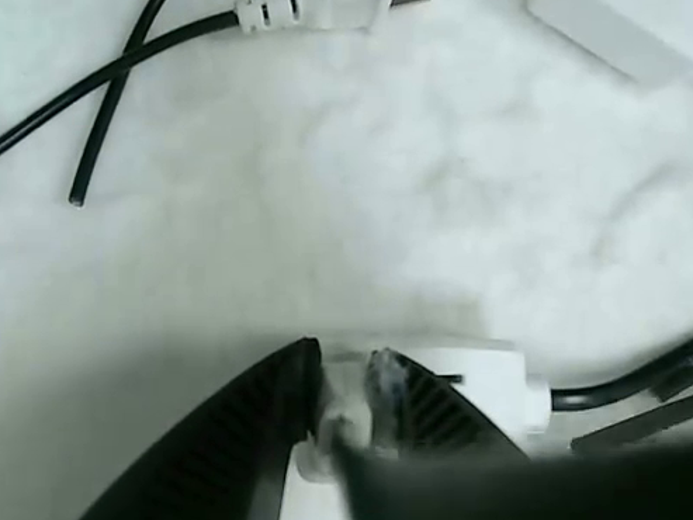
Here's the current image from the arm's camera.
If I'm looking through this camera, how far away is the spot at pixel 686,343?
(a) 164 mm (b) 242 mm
a
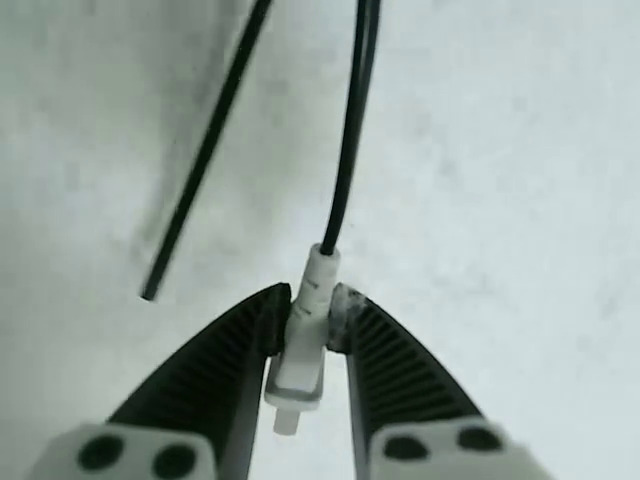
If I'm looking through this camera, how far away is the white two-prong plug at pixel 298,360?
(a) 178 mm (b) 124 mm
b
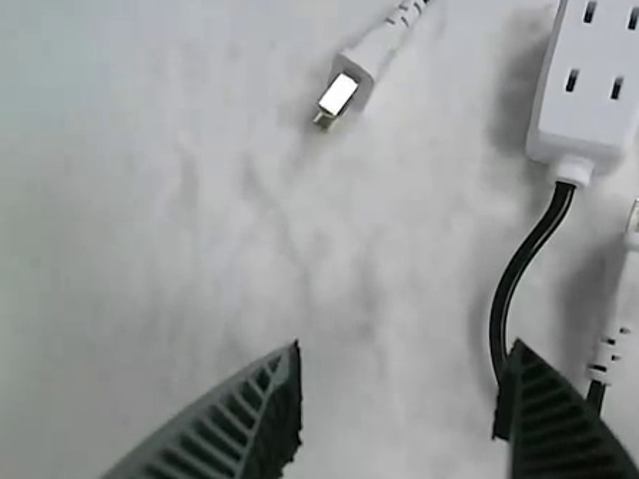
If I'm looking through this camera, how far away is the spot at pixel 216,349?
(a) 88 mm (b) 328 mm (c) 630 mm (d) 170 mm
d
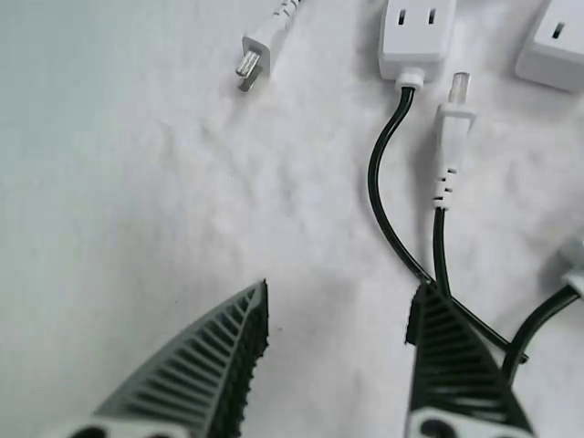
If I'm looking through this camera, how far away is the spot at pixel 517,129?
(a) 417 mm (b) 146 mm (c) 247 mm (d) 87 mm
b
